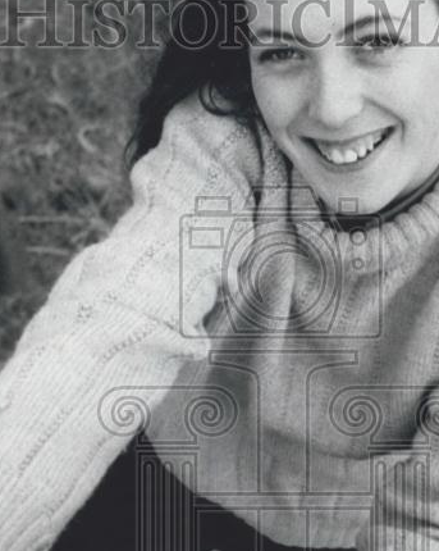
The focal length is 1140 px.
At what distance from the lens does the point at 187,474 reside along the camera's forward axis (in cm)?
148

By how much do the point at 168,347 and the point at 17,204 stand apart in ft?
4.63

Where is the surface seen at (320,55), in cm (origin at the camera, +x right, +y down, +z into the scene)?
(9, -20, 110)

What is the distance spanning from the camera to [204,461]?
1.45m

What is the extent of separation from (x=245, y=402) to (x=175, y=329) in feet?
0.87

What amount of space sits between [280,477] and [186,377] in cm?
18

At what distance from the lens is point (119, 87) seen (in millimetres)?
2680

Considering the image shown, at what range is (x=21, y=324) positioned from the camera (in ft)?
7.75

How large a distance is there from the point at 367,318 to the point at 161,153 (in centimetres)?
29

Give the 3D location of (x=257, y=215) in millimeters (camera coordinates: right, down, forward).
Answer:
(41, -63, 1264)

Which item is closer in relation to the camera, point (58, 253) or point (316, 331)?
point (316, 331)

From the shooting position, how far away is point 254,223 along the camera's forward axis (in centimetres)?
126

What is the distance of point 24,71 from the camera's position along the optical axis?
266 centimetres

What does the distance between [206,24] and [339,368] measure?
1.32ft

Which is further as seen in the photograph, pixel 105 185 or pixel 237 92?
pixel 105 185

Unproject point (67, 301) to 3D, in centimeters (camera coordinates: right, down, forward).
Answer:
(-15, 3, 113)

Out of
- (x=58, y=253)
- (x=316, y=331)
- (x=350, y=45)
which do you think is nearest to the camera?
(x=350, y=45)

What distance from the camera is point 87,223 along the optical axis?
2498 mm

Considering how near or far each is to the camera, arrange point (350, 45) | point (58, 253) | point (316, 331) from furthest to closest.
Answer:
point (58, 253) > point (316, 331) > point (350, 45)

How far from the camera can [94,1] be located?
277 cm

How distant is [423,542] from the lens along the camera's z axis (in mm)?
1160

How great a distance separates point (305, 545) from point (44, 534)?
0.54 m
